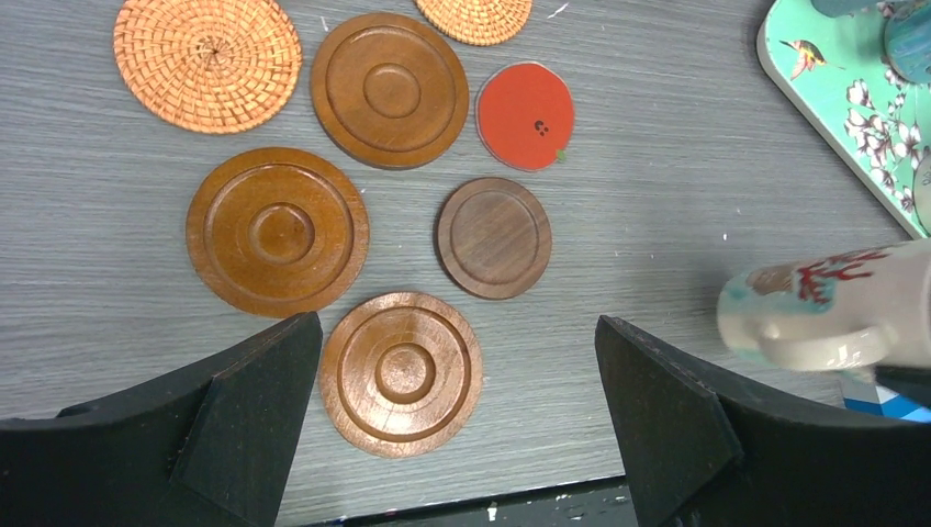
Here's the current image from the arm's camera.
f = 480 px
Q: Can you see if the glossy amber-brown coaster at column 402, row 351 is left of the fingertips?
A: Yes
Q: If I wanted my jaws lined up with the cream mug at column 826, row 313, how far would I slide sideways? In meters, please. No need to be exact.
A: Right 0.22 m
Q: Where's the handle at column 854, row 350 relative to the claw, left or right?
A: Right
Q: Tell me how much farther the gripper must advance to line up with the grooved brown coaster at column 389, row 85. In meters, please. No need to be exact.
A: 0.23 m
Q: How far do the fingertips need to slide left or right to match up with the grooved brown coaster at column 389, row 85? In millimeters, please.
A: Left 49 mm
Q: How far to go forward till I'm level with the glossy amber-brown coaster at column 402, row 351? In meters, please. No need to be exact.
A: 0.08 m
